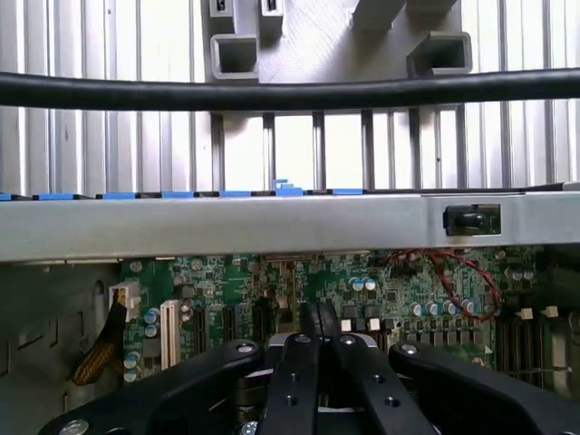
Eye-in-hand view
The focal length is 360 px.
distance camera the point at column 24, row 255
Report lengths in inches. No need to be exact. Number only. 4
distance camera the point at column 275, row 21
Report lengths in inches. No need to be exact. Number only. 10
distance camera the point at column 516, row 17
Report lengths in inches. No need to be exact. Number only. 12
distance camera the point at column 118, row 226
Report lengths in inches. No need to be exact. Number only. 4
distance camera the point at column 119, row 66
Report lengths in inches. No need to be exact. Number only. 10
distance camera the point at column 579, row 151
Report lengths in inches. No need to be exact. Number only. 12
